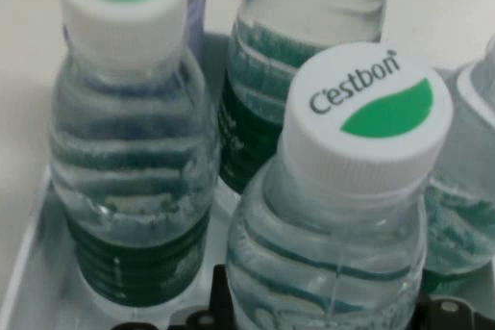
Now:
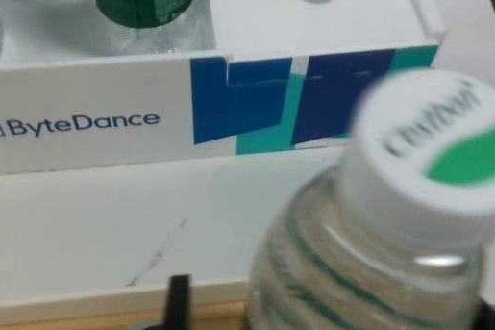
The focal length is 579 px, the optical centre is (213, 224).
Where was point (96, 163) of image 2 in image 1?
out of view
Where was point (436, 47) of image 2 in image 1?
out of view
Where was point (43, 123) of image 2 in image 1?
out of view
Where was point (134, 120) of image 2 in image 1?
out of view
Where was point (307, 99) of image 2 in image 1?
out of view
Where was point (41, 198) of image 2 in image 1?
out of view
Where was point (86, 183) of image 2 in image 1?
out of view
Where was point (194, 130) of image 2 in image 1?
out of view
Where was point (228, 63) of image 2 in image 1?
out of view
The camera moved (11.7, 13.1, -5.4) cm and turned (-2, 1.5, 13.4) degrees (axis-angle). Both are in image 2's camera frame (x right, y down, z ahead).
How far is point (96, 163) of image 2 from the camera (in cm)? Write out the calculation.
Same point in image 1: out of view, so can't triangulate
Estimated depth ≈ 32.2 cm
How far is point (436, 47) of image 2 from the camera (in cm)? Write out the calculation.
Same point in image 1: out of view, so can't triangulate
Estimated depth ≈ 27.5 cm
